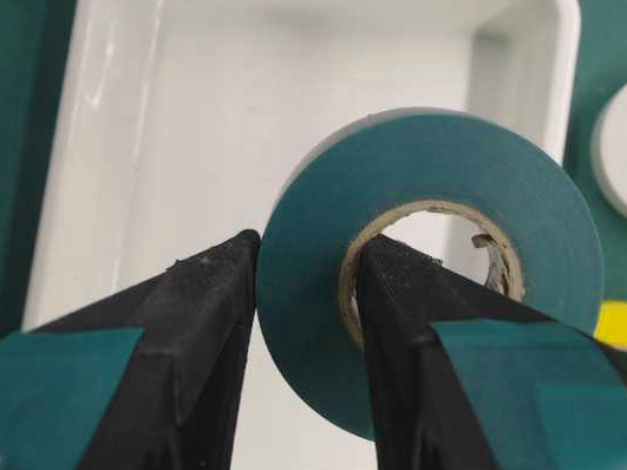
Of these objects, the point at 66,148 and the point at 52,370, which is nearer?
the point at 52,370

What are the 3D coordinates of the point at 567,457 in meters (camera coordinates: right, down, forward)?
(0.024, 0.021, 0.071)

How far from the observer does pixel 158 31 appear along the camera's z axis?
0.38m

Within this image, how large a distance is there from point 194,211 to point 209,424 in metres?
0.27

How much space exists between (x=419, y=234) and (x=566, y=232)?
0.759 feet

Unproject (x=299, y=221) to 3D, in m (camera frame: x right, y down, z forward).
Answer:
(-0.003, -0.003, 0.141)

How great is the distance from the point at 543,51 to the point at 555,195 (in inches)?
8.78

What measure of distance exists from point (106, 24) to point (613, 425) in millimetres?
332

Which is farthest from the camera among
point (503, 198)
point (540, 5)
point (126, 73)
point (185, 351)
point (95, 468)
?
point (126, 73)

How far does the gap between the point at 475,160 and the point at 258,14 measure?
0.890 ft

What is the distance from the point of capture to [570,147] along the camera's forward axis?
0.36 metres

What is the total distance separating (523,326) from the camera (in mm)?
97

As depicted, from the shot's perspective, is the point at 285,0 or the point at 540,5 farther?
the point at 285,0

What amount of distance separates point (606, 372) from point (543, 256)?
56 millimetres

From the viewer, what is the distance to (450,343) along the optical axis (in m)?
0.09

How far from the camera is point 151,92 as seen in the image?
15.14 inches

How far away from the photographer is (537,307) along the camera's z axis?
0.14 m

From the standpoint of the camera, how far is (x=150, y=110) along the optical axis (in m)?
0.38

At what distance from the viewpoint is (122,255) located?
0.38m

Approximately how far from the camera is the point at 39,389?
0.09m

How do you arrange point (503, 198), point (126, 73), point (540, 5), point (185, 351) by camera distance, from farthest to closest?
point (126, 73)
point (540, 5)
point (503, 198)
point (185, 351)

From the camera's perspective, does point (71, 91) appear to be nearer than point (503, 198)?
No

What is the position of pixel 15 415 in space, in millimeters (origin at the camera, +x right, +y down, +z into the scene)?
(-31, 19, 78)
